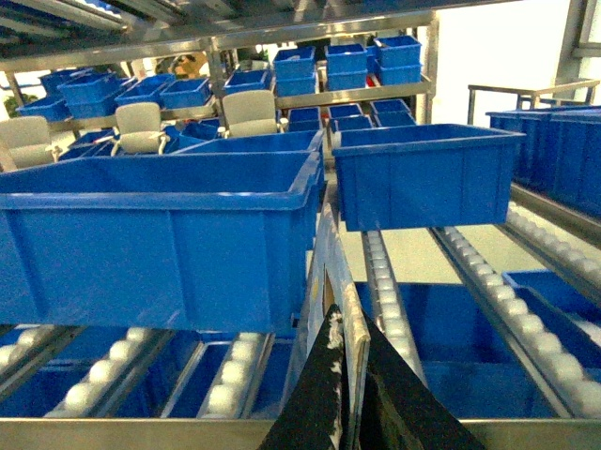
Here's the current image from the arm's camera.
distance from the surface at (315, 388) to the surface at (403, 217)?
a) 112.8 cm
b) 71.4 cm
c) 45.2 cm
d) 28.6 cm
b
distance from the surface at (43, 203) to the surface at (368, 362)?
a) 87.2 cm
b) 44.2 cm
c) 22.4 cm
b
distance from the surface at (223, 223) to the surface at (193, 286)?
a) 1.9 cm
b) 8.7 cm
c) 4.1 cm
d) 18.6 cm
b
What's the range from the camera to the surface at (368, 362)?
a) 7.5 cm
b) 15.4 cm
a
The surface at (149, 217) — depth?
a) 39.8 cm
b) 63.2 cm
a
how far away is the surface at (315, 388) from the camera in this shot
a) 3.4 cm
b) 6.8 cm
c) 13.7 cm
b
